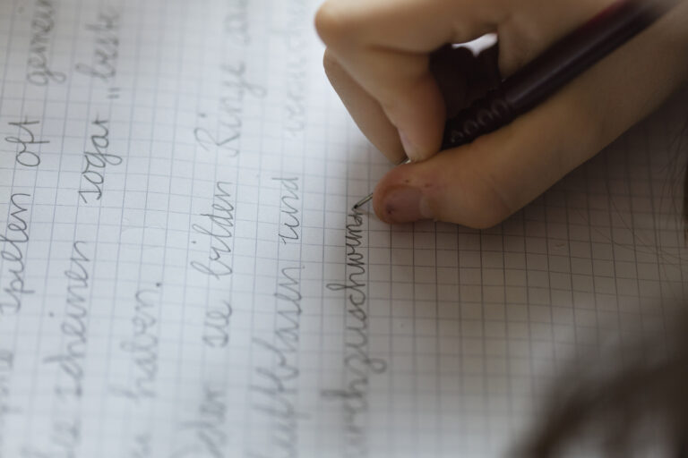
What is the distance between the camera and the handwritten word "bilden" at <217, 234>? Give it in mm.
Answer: Approximately 211mm
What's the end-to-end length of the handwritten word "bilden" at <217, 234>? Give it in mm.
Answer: Approximately 22mm
